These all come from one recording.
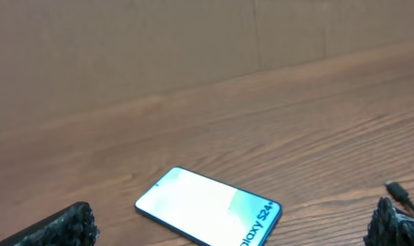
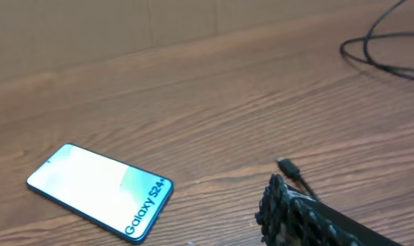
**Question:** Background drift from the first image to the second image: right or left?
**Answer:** left

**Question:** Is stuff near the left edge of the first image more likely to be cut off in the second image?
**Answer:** yes

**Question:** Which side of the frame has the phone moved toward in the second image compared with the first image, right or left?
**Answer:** left

